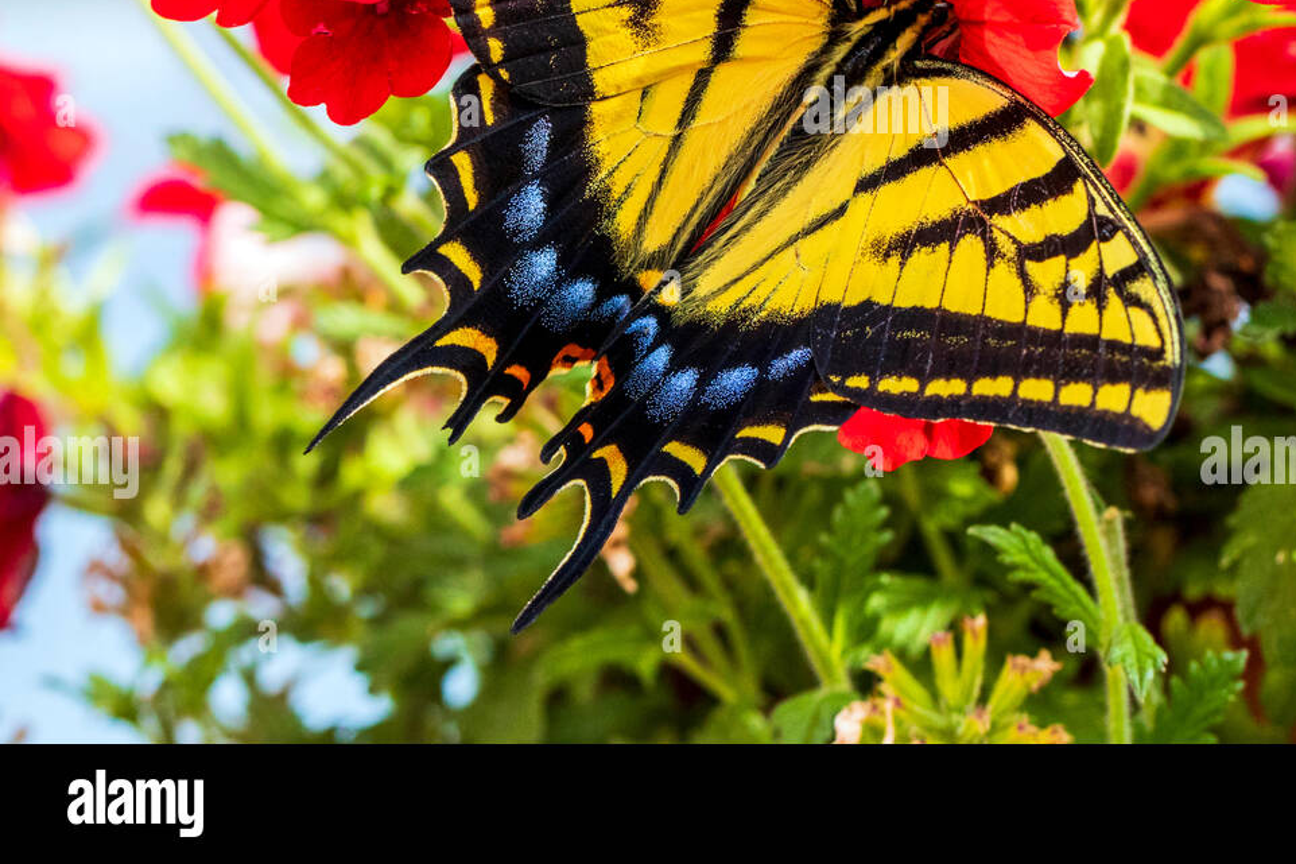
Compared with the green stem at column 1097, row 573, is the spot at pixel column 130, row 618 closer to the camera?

nope

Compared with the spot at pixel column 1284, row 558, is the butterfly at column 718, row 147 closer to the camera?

yep

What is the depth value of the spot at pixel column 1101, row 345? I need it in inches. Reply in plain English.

The camera sees the spot at pixel column 1101, row 345 at a depth of 8.6 inches.

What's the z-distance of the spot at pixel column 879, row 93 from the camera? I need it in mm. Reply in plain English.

In camera coordinates, the spot at pixel column 879, row 93 has a depth of 229 millimetres.

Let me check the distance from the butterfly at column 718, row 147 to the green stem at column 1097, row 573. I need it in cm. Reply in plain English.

The distance separating the butterfly at column 718, row 147 and the green stem at column 1097, row 573 is roughly 5.8 centimetres.

